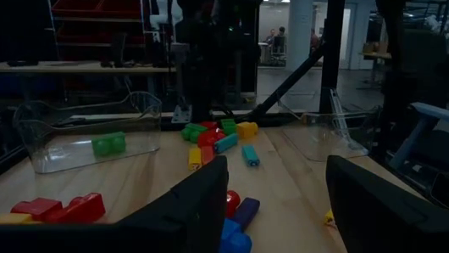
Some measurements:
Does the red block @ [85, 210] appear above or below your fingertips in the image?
In the image, the red block @ [85, 210] is below the fingertips.

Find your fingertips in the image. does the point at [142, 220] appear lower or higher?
In the image, the point at [142, 220] appears lower than the fingertips.

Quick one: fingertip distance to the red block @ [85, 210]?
36.2 cm away.

